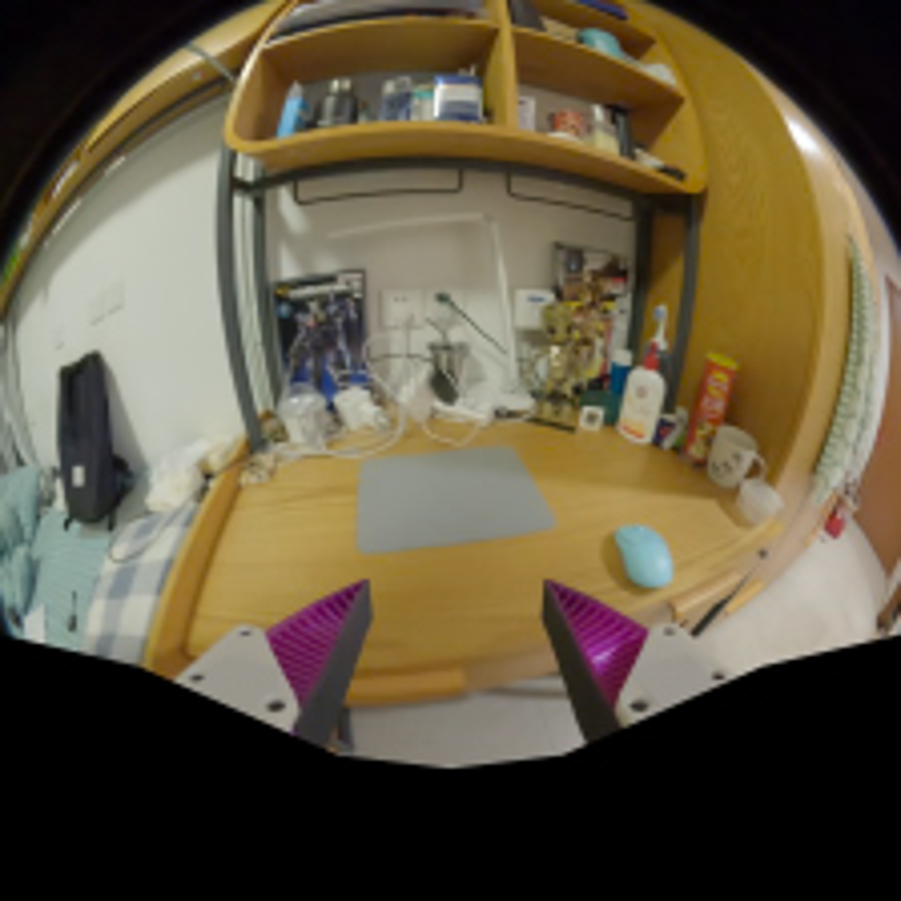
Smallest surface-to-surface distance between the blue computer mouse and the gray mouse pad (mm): 92
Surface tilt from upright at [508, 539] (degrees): 90
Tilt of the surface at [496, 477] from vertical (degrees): 90
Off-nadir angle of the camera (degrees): 57
